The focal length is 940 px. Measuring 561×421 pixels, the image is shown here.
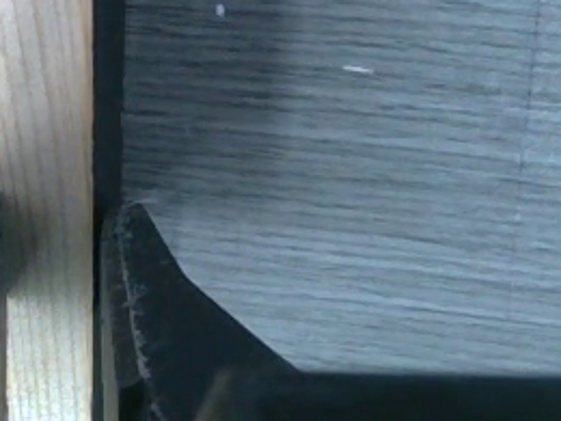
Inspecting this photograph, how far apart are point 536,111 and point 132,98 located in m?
0.06

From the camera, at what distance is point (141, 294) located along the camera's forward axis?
102mm

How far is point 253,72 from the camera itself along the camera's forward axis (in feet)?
0.46

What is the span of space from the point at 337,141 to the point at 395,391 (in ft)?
0.36

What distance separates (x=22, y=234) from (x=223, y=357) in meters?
0.06

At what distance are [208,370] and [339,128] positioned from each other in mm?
68

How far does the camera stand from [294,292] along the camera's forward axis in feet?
0.53

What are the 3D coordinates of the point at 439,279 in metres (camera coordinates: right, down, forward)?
(0.024, 0.010, 0.158)

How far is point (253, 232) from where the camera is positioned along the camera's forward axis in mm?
156

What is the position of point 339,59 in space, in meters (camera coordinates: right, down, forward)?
(0.008, -0.022, 0.138)

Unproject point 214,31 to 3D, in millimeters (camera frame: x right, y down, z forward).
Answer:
(-10, -26, 137)

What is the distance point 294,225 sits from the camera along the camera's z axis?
154 mm

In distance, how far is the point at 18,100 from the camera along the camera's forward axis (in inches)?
4.84

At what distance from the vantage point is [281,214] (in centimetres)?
15.4

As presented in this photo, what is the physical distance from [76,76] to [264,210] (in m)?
0.04

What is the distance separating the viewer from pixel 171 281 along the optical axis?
0.354 feet

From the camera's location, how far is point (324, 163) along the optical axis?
0.15 m

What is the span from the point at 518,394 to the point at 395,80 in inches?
4.14
